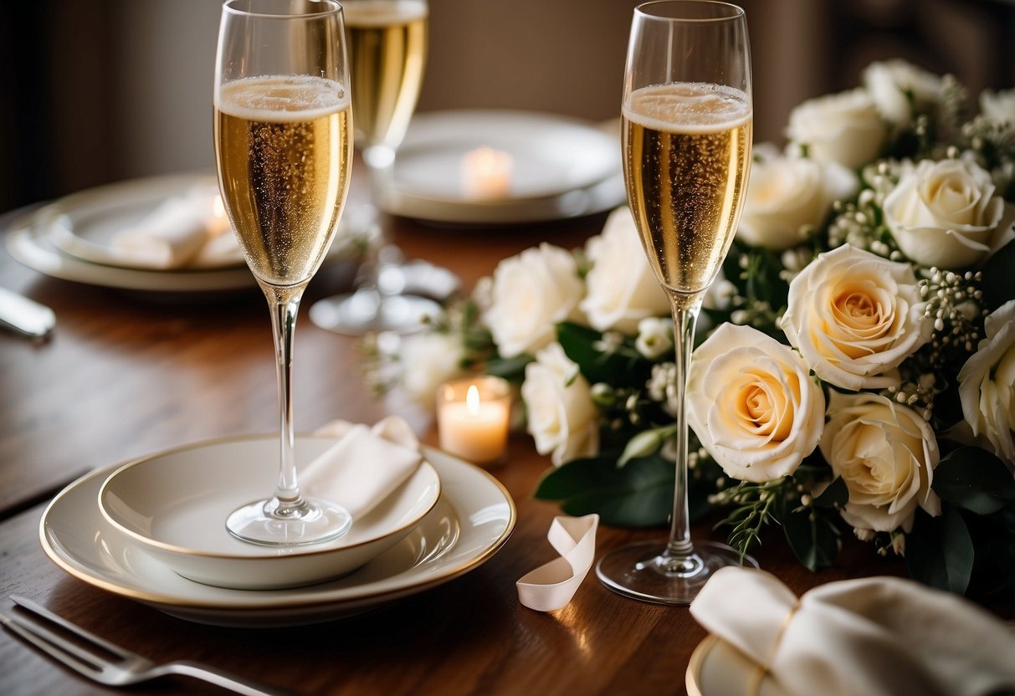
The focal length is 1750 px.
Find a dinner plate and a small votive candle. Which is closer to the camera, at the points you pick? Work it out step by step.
Dinner plate: at (365, 590), depth ≈ 91.1 cm
Small votive candle: at (474, 418), depth ≈ 115.5 cm
Compare the depths: 91.1 < 115.5
Answer: dinner plate
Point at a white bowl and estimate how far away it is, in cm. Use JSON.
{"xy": [227, 483], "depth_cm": 105.0}
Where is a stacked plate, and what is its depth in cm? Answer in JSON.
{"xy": [255, 581], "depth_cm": 92.6}
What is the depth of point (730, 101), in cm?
93.8
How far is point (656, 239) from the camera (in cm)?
96.9
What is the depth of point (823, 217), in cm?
119.8
